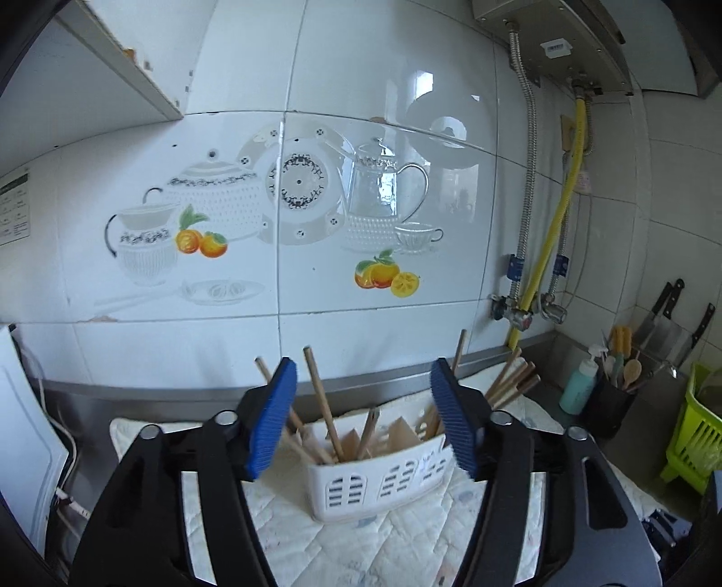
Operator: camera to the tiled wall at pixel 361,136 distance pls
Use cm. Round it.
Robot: ~31cm
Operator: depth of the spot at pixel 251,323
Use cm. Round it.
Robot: ~33cm
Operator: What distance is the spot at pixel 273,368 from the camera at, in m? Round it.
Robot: ~0.36m
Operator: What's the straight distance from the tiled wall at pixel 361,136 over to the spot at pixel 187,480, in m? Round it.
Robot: ~0.53m
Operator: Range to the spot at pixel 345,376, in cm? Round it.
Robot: ~41cm
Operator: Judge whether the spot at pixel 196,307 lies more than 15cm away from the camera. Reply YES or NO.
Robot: YES
